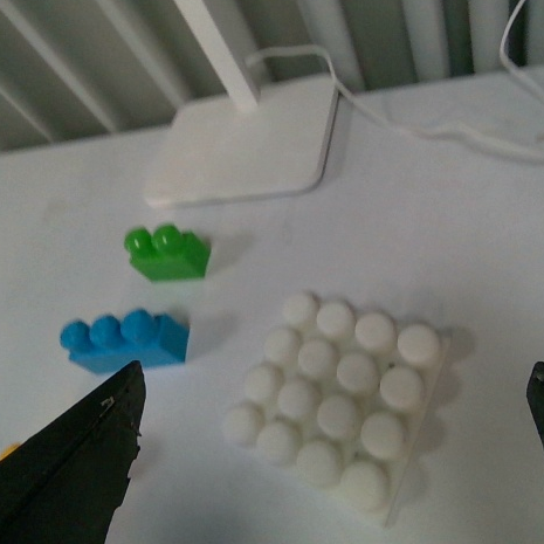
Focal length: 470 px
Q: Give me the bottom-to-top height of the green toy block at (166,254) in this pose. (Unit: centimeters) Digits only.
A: 5.4
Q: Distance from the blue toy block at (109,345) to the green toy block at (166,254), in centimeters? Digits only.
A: 9.5
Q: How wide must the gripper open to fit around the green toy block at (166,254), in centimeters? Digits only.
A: 7.3
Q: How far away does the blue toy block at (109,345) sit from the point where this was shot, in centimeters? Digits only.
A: 36.9
